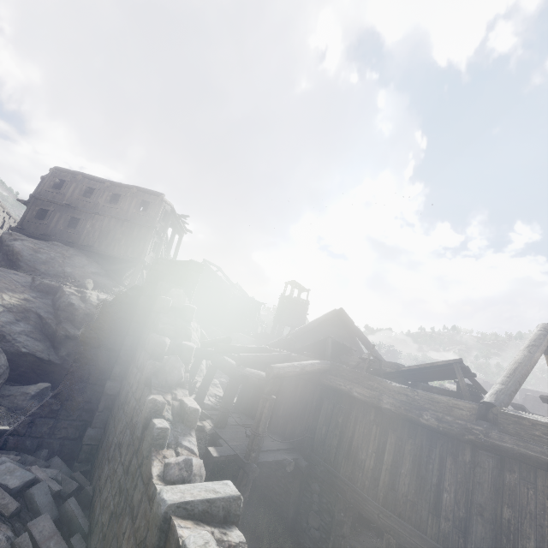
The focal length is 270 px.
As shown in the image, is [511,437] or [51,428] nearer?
[511,437]

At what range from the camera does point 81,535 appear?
464 cm

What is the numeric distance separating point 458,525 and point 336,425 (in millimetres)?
3437

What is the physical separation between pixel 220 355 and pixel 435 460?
8.17m

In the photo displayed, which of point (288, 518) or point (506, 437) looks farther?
point (288, 518)

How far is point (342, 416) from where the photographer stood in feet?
27.6

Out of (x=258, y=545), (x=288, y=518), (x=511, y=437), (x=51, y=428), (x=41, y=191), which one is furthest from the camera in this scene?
(x=41, y=191)

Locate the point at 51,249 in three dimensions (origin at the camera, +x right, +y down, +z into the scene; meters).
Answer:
(-15.12, -1.66, 18.64)

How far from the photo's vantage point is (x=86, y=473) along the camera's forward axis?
6.10 metres

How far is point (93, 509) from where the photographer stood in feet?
16.0

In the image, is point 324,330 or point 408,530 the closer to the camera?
point 408,530

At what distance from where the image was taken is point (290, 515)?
27.9 feet

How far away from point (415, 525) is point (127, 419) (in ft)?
21.7

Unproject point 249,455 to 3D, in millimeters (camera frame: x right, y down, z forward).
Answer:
(-697, 5196, 7824)

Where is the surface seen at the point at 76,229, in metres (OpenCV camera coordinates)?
(-14.86, -3.32, 20.62)

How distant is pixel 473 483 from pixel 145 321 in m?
8.08

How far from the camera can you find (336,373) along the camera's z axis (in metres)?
9.20

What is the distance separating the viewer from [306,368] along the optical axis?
901 centimetres

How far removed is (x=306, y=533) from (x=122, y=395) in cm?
672

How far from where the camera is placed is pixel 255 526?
25.2 feet

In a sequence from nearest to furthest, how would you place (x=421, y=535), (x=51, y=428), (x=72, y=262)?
(x=421, y=535) < (x=51, y=428) < (x=72, y=262)

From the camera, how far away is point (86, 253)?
66.9ft

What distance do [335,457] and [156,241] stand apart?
1998 cm
